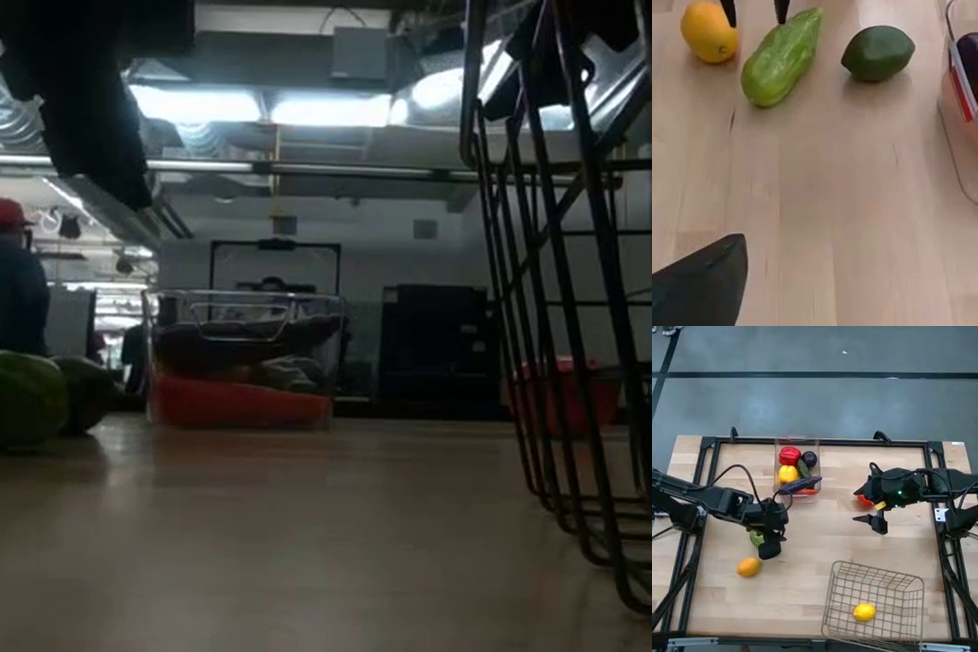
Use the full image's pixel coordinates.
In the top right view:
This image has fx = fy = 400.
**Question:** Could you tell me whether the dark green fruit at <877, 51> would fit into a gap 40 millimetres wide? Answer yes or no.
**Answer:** No.

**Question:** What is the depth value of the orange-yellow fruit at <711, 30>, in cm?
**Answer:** 42.2 centimetres.

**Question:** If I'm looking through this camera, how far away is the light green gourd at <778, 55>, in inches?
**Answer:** 15.7 inches.

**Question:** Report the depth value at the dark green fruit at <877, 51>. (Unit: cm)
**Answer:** 39.7 centimetres.

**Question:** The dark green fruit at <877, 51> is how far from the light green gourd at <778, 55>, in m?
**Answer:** 0.100 metres.

